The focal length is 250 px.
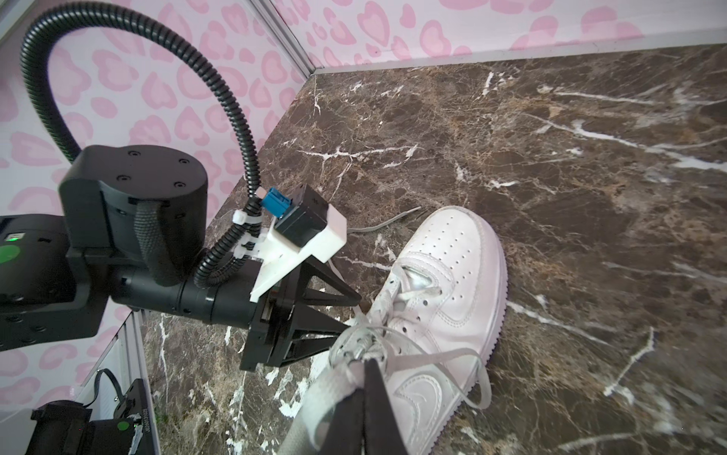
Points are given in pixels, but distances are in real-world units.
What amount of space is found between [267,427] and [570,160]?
0.43 meters

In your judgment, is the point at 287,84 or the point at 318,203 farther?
the point at 287,84

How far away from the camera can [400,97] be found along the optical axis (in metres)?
0.43

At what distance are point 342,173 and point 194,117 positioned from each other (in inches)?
16.73

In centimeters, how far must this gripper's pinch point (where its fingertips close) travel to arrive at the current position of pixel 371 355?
8.3

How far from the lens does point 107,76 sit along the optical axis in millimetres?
485

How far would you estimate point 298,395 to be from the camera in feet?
0.98

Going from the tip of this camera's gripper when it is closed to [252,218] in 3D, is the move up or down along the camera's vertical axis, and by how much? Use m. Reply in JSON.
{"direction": "up", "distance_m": 0.056}

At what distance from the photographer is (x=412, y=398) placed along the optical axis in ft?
0.57

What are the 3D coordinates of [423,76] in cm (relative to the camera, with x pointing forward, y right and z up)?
(42.3, 10.2, 23.7)

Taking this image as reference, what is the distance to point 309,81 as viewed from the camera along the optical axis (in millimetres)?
654

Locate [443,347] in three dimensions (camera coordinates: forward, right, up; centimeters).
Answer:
(19.2, 6.1, -8.4)

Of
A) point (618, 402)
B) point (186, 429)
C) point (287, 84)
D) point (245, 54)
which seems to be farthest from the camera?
point (287, 84)

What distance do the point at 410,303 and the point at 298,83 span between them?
0.72m

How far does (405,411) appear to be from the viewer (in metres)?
0.17

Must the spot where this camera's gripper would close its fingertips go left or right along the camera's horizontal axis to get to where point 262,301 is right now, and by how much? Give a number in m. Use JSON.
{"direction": "left", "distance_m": 0.076}

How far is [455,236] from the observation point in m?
0.22

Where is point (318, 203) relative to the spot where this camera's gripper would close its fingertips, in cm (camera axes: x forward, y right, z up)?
(8.3, -3.0, 6.7)

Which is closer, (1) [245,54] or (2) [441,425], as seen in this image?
(2) [441,425]

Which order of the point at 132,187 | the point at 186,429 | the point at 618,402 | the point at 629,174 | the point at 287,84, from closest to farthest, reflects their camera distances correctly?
the point at 132,187 → the point at 618,402 → the point at 629,174 → the point at 186,429 → the point at 287,84

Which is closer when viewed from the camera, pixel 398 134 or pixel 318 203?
pixel 318 203

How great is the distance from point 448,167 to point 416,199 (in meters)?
0.05

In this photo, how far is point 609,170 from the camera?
0.23m

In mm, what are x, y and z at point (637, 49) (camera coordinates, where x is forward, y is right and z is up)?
(265, 286, 175)

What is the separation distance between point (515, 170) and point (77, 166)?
0.35 meters

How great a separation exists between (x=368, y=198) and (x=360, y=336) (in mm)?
218

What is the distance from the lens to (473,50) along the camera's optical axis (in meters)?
0.41
